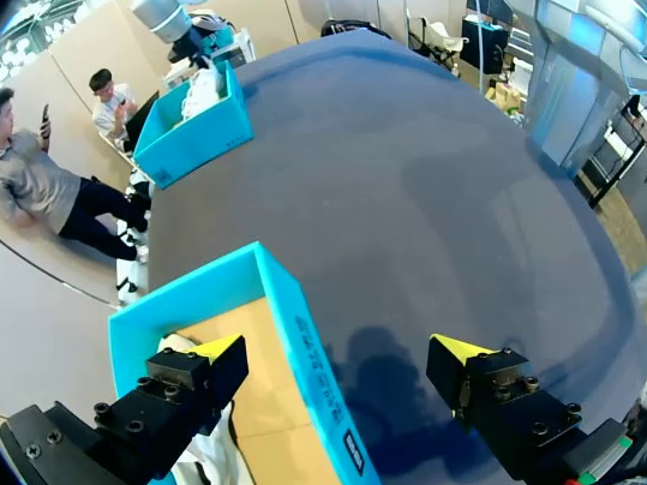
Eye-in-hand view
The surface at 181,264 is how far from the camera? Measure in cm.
Approx. 46.9 centimetres
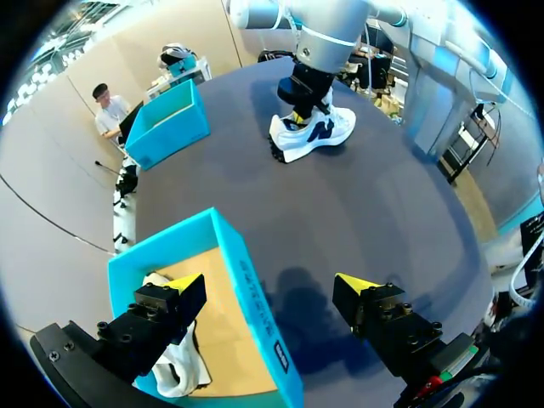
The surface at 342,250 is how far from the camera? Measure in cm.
Approx. 34.7 centimetres
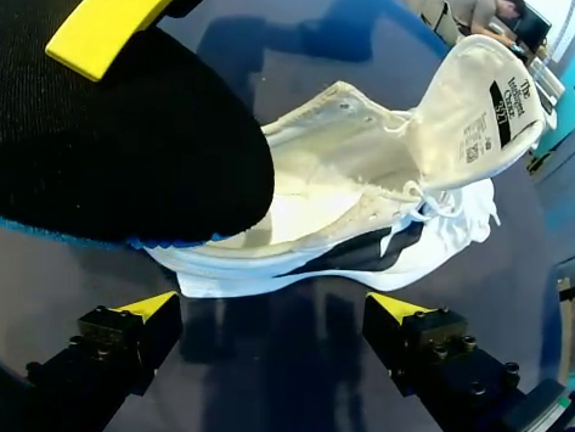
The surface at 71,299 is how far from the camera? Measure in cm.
Approx. 16.4 centimetres
